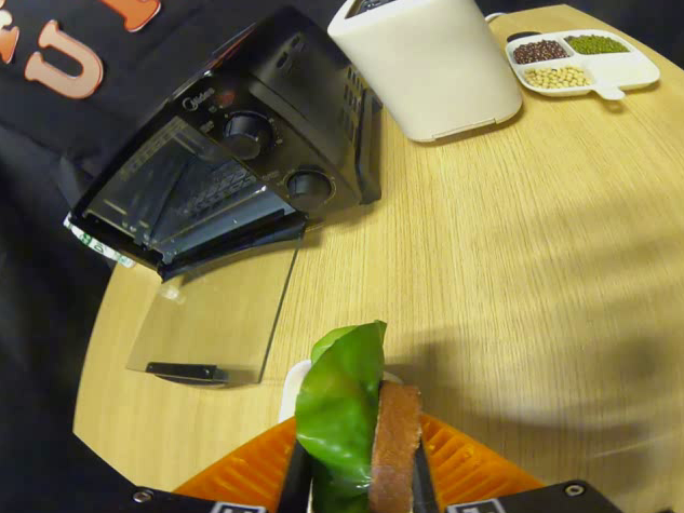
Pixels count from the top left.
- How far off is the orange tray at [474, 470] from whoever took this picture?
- 8.2 cm
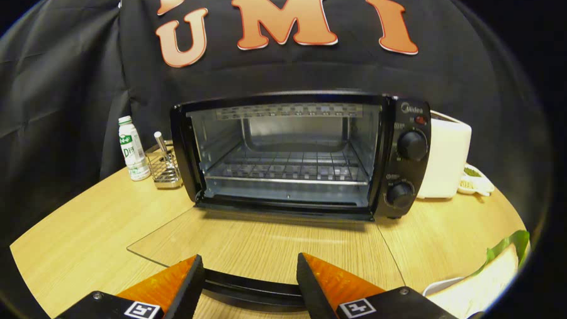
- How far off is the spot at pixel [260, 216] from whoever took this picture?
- 29.3 cm
